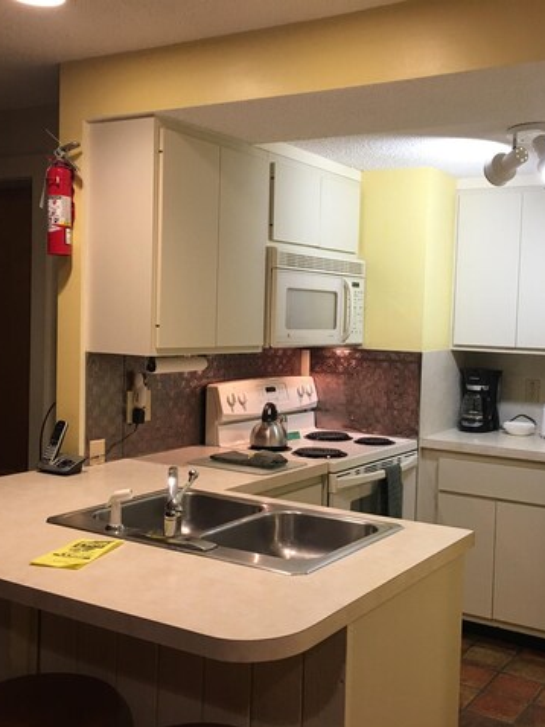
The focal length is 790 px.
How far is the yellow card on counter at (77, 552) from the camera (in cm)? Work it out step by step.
Opposite edges: (30, 564), (122, 541)
Physical span ~ 22.6 cm
Span in pixels = sqrt((122 - 30)**2 + (564 - 541)**2) = 95 px
Depth = focal length * physical span / span in pixels = 790 * 22.6 / 95 = 187.9 cm
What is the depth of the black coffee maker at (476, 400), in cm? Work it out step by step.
Opposite edges: (480, 367), (478, 432)
Physical span ~ 34.0 cm
Span in pixels = sqrt((480 - 478)**2 + (432 - 367)**2) = 65 px
Depth = focal length * physical span / span in pixels = 790 * 34.0 / 65 = 413.2 cm
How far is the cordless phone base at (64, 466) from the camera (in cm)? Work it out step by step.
Opposite edges: (39, 463), (83, 466)
Physical span ~ 15.5 cm
Span in pixels = sqrt((83 - 39)**2 + (466 - 463)**2) = 44 px
Depth = focal length * physical span / span in pixels = 790 * 15.5 / 44 = 278.3 cm
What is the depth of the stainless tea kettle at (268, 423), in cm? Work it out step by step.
Opposite edges: (269, 401), (269, 450)
Physical span ~ 21.6 cm
Span in pixels = 450 - 401 = 49 px
Depth = focal length * physical span / span in pixels = 790 * 21.6 / 49 = 348.2 cm
